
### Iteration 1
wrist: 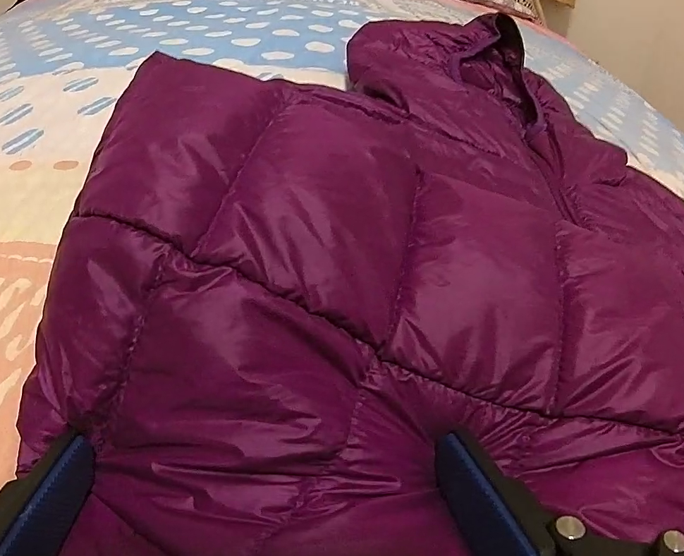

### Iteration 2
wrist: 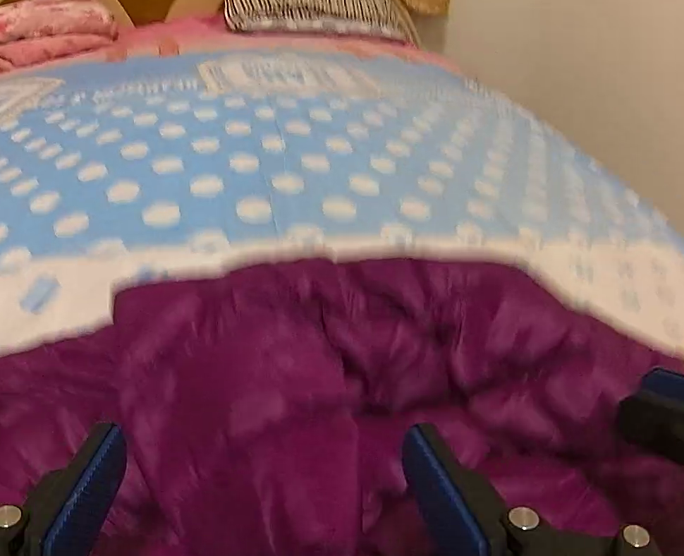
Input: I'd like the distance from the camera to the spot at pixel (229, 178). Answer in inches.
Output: 14.5
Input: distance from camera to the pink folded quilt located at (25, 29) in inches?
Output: 27.8
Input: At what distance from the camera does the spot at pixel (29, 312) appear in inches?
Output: 8.3
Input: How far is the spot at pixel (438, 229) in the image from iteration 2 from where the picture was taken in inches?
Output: 14.0
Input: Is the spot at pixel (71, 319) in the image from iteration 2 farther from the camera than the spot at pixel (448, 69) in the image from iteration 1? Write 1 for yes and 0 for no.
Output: 0
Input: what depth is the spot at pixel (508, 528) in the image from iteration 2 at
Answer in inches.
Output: 2.7
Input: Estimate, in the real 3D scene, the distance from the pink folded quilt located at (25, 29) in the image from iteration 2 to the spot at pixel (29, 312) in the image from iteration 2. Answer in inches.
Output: 38.2
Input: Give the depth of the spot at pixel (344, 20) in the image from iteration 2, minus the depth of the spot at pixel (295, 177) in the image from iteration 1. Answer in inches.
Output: 39.3
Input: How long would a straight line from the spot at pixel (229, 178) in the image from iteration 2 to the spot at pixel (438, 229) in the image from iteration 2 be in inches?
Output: 7.3
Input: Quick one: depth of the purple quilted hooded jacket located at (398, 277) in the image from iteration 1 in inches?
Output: 4.5
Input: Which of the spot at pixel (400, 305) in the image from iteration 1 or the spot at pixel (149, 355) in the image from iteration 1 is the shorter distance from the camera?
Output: spot at pixel (149, 355) in the image from iteration 1
